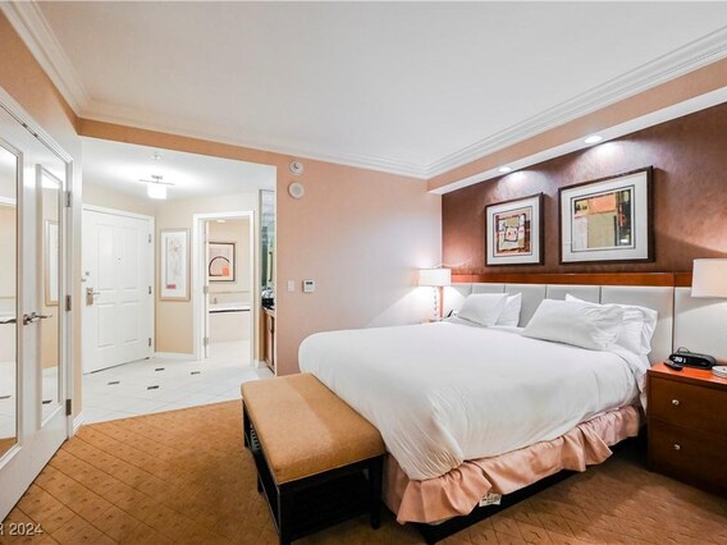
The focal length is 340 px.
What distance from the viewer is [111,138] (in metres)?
3.05

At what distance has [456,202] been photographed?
4.49 metres

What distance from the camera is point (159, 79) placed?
102 inches

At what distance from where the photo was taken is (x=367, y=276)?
4.19 m

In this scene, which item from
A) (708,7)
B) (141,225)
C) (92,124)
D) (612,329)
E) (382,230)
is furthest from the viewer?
(141,225)

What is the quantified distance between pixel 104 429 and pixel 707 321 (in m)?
4.56

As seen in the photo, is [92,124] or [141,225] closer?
[92,124]

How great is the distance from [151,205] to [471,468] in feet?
18.1

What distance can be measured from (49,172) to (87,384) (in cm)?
276

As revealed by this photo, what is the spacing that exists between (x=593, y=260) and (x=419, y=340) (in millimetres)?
1726

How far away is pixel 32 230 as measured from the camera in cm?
219

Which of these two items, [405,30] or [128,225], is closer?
[405,30]

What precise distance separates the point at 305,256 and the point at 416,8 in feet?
8.29

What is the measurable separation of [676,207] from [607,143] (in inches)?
30.9

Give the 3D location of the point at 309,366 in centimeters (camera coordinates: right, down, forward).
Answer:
(-42, 74, 271)

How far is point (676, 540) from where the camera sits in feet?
5.09

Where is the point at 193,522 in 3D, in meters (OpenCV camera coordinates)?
(-0.86, 1.28, 1.80)

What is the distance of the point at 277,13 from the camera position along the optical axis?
6.29 ft

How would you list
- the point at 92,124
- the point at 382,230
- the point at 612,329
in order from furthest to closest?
the point at 382,230, the point at 92,124, the point at 612,329

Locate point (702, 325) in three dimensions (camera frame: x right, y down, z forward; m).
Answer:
(2.27, 0.36, 2.17)

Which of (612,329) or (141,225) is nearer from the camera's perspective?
(612,329)

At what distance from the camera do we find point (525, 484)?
1.67 m

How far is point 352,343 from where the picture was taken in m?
2.53
